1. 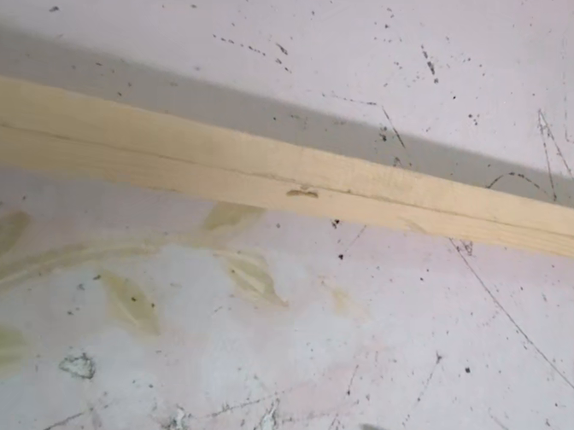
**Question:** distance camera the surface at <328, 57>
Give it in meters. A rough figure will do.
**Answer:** 0.26

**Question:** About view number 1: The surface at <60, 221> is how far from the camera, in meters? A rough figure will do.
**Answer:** 0.21

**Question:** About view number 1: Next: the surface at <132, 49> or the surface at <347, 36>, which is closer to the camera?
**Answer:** surface at <132, 49>

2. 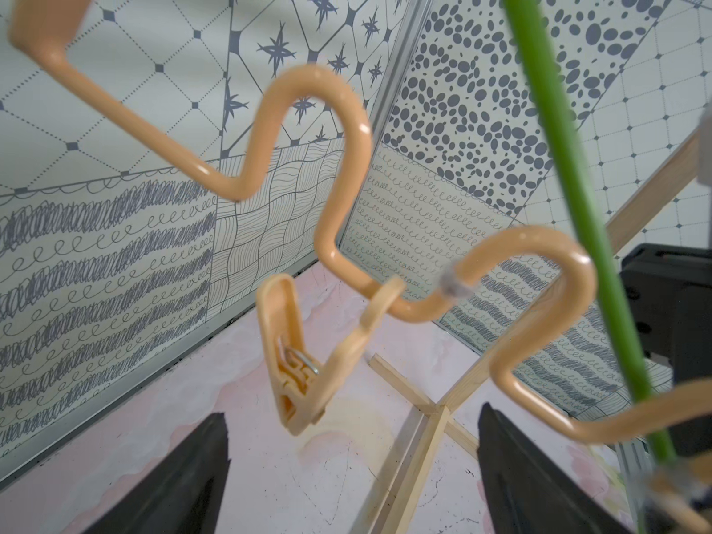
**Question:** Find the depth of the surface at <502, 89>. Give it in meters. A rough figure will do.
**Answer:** 0.53

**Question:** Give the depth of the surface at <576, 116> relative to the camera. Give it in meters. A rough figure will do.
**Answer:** 0.49

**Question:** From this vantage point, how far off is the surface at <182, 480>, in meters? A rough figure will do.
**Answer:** 0.07

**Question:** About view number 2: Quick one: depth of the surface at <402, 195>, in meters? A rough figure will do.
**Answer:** 0.69

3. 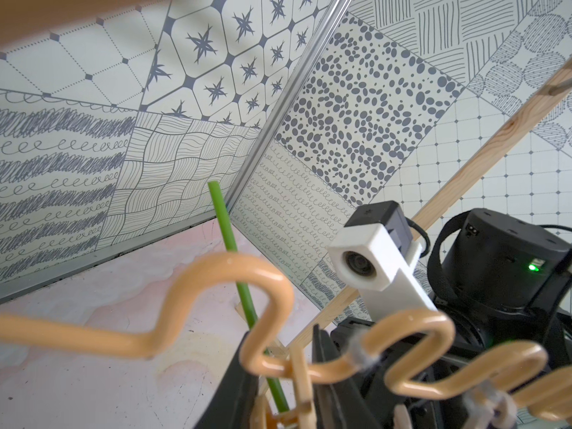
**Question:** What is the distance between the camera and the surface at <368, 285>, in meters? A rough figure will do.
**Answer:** 0.14

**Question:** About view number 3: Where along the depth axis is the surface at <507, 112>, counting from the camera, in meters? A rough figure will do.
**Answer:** 0.49

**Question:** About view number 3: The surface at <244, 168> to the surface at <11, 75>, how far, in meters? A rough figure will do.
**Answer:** 0.54

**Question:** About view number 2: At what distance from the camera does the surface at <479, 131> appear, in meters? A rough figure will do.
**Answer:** 0.57

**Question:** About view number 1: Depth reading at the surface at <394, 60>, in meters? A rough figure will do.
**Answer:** 0.27

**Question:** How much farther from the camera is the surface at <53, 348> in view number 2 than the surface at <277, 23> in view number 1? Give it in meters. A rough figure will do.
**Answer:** 0.04

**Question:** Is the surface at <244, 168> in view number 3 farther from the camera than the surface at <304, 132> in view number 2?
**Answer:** yep

